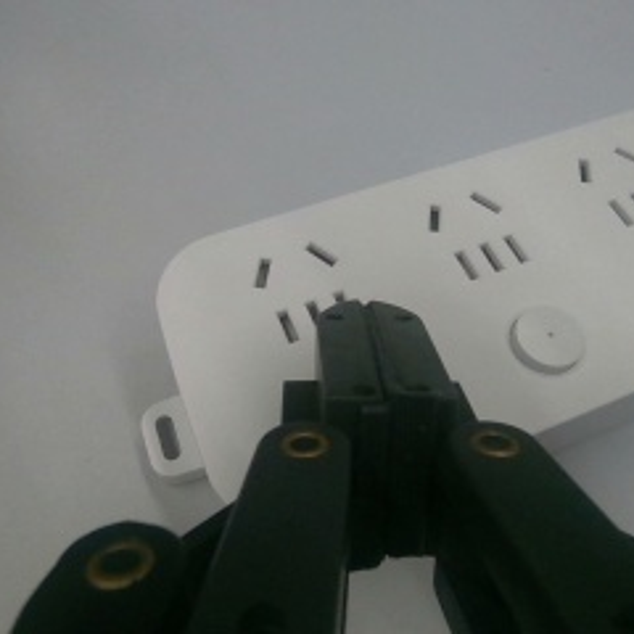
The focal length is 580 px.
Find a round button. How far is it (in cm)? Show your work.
Position in the image: (548, 336)
Edges: (511, 340), (582, 340)
Apparent span = 582 - 511 = 71 px
True span ≈ 1.5 cm
Depth = focal length · true span / apparent span = 580 · 1.5 / 71 = 12.3 cm
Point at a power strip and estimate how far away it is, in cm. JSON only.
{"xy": [622, 257], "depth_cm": 12.8}
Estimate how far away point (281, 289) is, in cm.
12.2
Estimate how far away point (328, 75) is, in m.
0.20
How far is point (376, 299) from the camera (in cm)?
12.2
